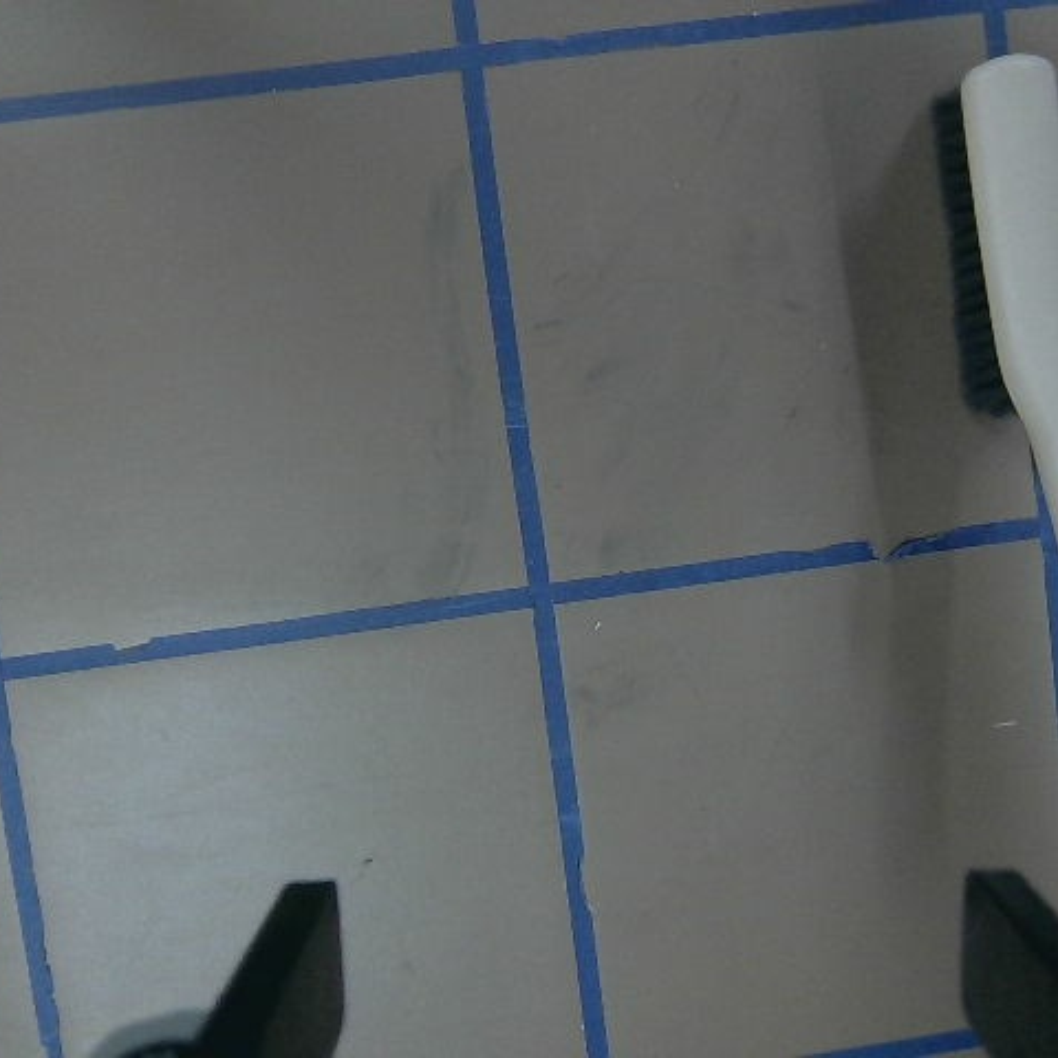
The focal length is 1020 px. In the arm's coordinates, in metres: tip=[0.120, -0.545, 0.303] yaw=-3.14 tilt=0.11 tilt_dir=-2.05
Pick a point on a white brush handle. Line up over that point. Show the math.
White brush handle: at (1015, 133)
Spot straight below the gripper: (567, 658)
Offset right in the image ≈ 0.184 m
Offset up in the image ≈ 0.220 m
Image right, in the arm's axes = (cos(yaw), sin(yaw)) = (cos(-3.14), sin(-3.14)) = (-1.000, -0.002)
Image up, in the arm's axes = (-sin(yaw), cos(yaw)) = (0.002, -1.000)
Move = offset right · image right + offset up · image up = 0.184 · (-1.000, -0.002) + 0.220 · (0.002, -1.000) = (-0.184, -0.220) m
New position = tip + move = (0.120, -0.545) + (-0.184, -0.220) = (-0.064, -0.765) m
Length of the move = √((-0.184)² + (-0.220)²) = 0.287 m
Lined up before the move (within 0.02 m)? 0.287 ≥ 0.02, so no
